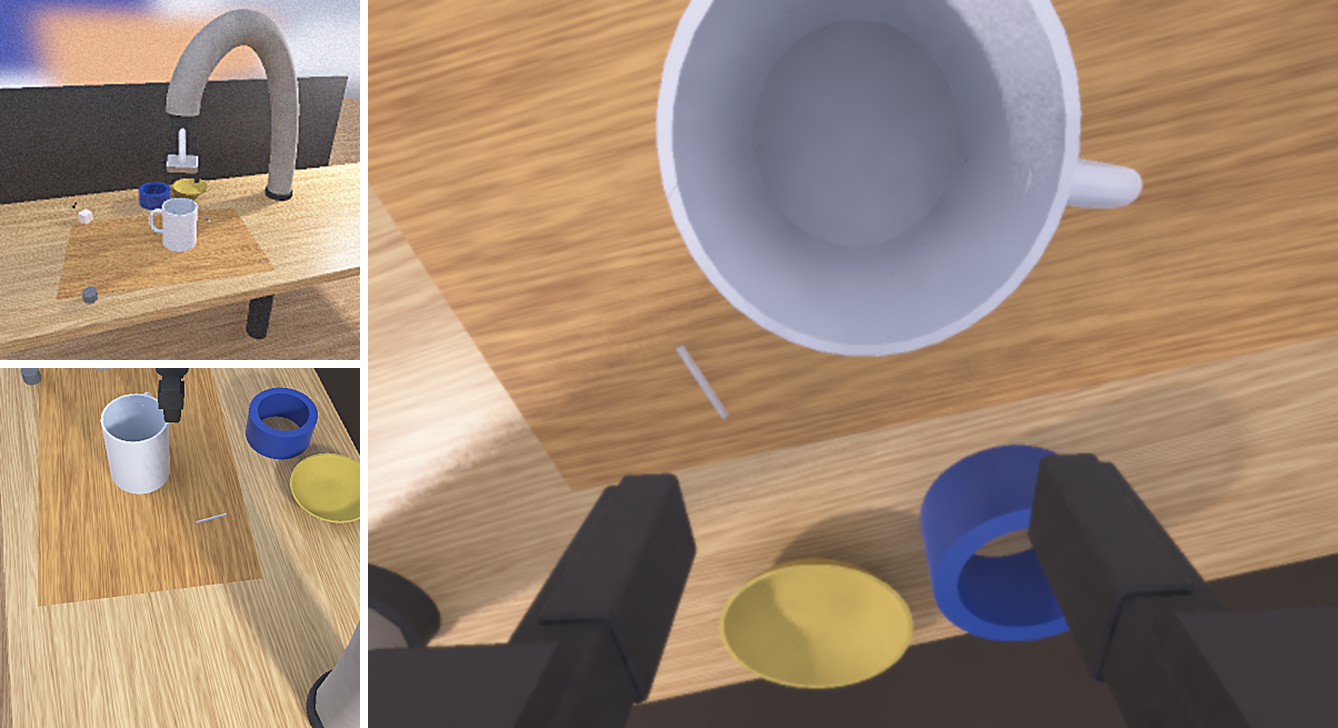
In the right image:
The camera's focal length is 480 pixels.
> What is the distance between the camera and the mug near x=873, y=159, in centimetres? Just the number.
19.6
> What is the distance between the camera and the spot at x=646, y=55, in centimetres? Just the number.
18.2
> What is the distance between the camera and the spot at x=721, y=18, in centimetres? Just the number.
9.8
